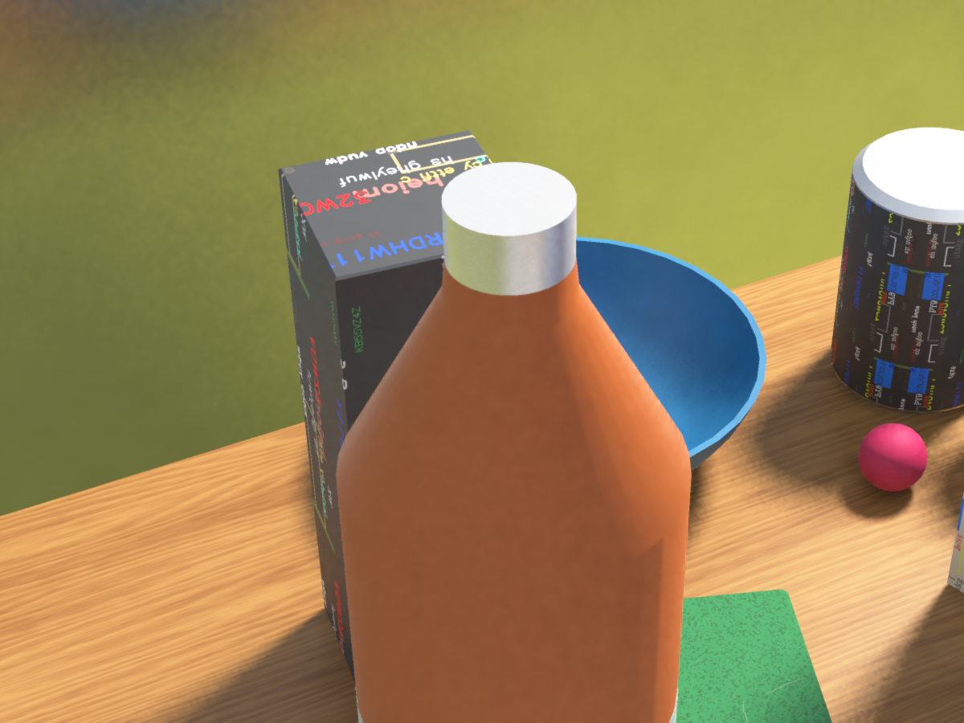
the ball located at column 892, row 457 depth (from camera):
772 millimeters
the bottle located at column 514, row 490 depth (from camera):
418 millimeters
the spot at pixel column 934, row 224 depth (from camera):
764 millimeters
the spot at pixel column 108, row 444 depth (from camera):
1063 millimeters
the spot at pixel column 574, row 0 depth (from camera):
1032 millimeters
